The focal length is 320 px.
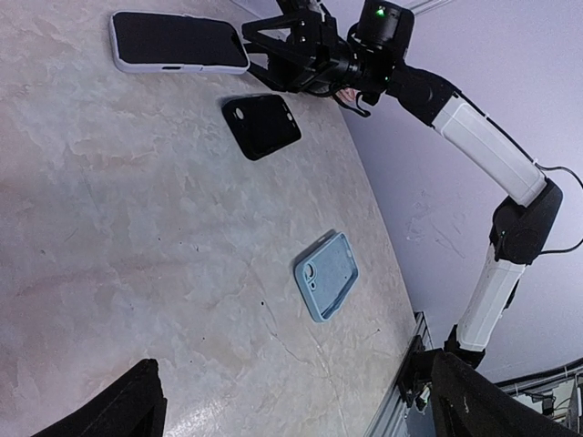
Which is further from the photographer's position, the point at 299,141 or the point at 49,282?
the point at 299,141

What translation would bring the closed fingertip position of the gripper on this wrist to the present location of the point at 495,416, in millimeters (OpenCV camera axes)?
(47, -3, -38)

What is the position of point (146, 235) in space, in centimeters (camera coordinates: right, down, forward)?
(-10.6, 1.2, 21.7)

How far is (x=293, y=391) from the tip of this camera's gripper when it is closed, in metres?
0.227

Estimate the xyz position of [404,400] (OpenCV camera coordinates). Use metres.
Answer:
(0.201, 0.327, 0.495)

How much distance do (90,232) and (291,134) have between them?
0.333m

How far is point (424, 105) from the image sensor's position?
35.1 centimetres

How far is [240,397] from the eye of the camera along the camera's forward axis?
23.2cm

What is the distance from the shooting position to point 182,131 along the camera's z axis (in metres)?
0.282

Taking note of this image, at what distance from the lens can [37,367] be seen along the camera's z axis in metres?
0.122

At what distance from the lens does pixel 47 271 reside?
0.484 ft

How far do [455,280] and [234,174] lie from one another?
63.5cm

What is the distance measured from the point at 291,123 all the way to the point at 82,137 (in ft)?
1.066

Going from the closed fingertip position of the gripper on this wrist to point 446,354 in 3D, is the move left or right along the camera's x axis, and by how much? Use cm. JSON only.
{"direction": "right", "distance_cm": 4.8}

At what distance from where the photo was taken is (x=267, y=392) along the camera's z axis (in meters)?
0.258

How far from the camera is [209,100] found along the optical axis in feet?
1.080

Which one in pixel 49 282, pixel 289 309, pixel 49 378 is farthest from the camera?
pixel 289 309

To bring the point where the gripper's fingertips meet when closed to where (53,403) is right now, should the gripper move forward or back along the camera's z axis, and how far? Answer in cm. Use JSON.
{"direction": "forward", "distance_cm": 2.6}

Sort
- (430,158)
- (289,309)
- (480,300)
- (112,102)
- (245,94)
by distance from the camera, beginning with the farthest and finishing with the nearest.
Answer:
1. (430,158)
2. (480,300)
3. (245,94)
4. (289,309)
5. (112,102)

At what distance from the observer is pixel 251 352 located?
10.32 inches

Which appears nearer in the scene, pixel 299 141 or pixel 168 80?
pixel 168 80

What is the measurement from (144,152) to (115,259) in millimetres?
93

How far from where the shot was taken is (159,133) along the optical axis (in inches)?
10.09

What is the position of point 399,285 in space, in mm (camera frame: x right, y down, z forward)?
(235, 146, 673)

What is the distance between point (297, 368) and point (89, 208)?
242 millimetres

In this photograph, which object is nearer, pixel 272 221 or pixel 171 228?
pixel 171 228

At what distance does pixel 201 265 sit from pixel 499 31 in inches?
33.19
